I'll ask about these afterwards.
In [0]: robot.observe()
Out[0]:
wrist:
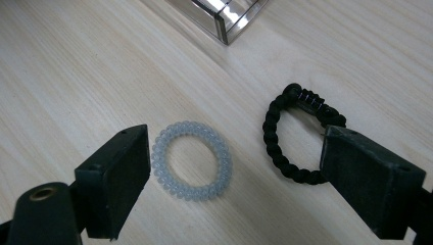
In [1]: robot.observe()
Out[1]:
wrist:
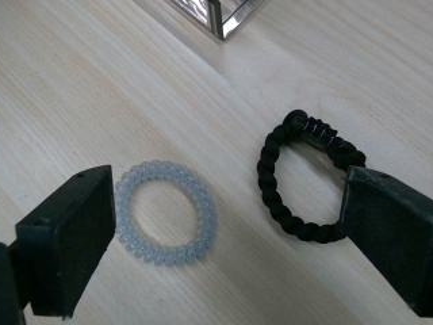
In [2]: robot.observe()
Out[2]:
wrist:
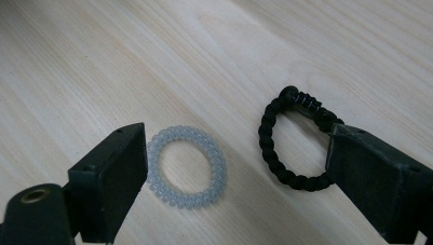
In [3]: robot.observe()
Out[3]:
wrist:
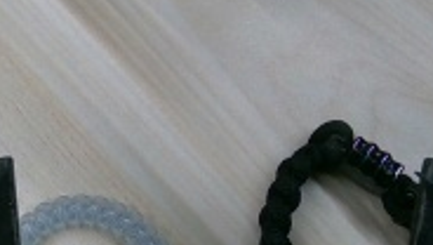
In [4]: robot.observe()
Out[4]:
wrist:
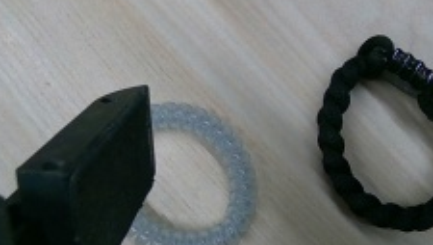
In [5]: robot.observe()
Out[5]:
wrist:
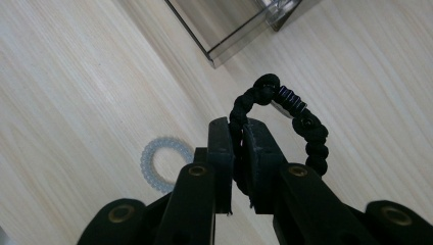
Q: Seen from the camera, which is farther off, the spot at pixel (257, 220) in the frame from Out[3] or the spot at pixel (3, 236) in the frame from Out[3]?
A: the spot at pixel (257, 220) in the frame from Out[3]
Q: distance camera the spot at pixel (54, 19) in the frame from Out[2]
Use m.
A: about 0.179 m
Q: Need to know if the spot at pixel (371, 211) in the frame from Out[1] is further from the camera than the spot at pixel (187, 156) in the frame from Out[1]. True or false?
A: false
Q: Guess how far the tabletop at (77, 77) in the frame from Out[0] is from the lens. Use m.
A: about 0.164 m
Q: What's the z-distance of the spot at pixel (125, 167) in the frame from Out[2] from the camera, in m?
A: about 0.077 m
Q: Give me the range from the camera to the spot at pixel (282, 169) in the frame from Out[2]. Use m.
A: about 0.131 m
